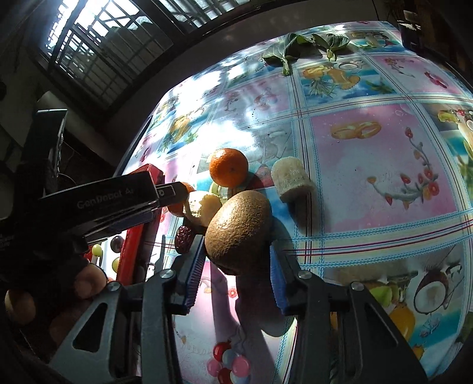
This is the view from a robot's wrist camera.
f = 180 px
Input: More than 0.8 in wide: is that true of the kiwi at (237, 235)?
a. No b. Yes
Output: b
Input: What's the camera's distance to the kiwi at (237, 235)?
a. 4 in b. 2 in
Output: a
